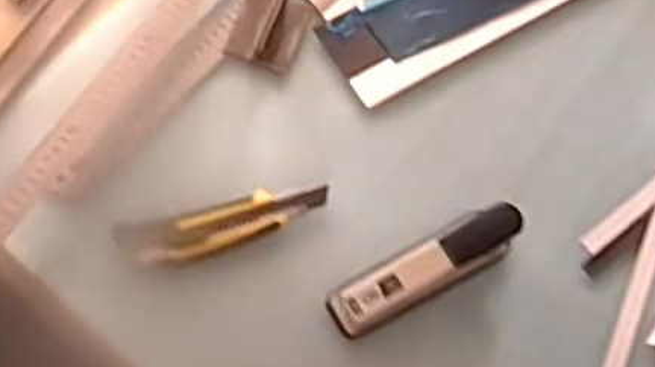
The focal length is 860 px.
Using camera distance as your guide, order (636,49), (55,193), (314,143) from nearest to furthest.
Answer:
(55,193), (314,143), (636,49)

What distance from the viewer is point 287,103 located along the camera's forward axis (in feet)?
2.344

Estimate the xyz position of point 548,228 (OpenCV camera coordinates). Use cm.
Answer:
(16.7, 3.2, 71.8)

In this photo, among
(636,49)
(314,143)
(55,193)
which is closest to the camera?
(55,193)

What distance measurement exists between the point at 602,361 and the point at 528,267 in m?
0.081

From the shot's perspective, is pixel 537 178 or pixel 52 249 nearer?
pixel 52 249

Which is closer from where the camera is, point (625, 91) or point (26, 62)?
point (26, 62)

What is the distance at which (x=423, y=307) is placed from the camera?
0.682 m

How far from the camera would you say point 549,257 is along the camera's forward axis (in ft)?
2.342

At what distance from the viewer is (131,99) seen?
66.5 centimetres

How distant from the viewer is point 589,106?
0.758m

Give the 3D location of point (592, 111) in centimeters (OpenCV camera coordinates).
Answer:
(21.3, -6.2, 75.8)

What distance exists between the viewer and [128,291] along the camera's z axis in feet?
2.165

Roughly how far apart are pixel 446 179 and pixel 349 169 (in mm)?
76

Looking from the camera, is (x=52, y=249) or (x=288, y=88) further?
(x=288, y=88)

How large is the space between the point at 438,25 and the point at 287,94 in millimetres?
146

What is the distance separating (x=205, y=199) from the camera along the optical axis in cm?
69.2

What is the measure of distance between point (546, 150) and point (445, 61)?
10.7 cm

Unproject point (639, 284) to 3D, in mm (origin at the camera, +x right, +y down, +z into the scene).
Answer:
(232, 74, 724)

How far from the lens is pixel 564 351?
0.694 meters

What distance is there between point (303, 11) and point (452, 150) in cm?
16.8

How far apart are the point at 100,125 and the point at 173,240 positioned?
11.2 centimetres

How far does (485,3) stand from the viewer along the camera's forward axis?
770mm
